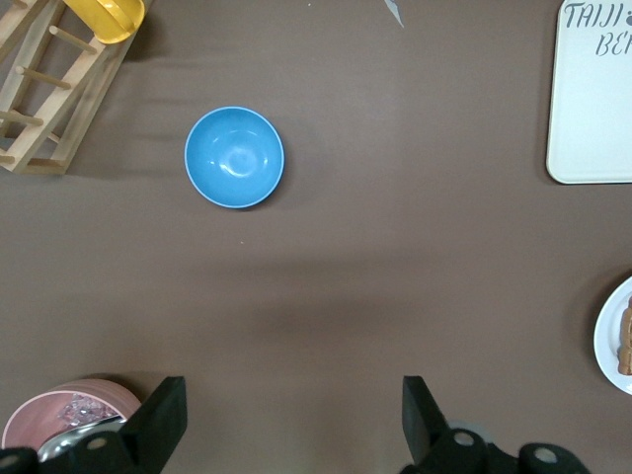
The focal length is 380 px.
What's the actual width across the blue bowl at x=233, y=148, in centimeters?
13.3 cm

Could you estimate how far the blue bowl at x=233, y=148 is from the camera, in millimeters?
545 mm

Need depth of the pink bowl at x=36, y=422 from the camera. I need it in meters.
0.583 m

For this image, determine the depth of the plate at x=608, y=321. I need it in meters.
0.585 m

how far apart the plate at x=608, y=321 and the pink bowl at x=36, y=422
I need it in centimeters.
89.5 cm

